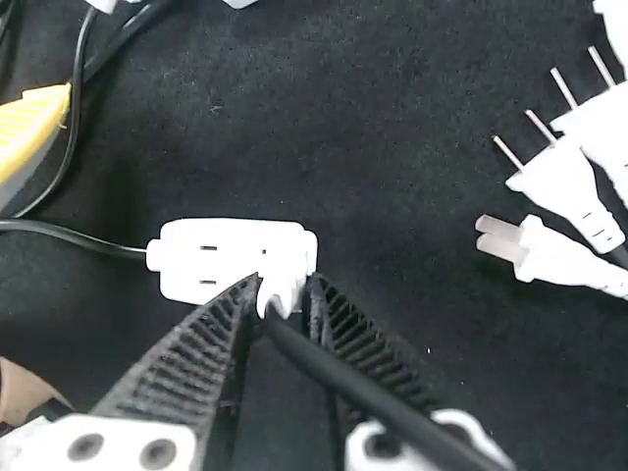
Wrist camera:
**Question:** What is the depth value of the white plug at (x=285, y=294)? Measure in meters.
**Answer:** approximately 0.124 m

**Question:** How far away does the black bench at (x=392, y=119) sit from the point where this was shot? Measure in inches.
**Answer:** approximately 6.2 in

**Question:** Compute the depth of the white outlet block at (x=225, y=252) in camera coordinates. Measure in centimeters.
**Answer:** approximately 14.5 cm

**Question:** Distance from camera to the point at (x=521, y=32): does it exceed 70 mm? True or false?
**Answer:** true

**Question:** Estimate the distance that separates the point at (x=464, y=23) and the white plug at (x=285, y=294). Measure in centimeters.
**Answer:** approximately 10.9 cm

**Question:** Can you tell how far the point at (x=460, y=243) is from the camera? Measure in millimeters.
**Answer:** approximately 158 mm

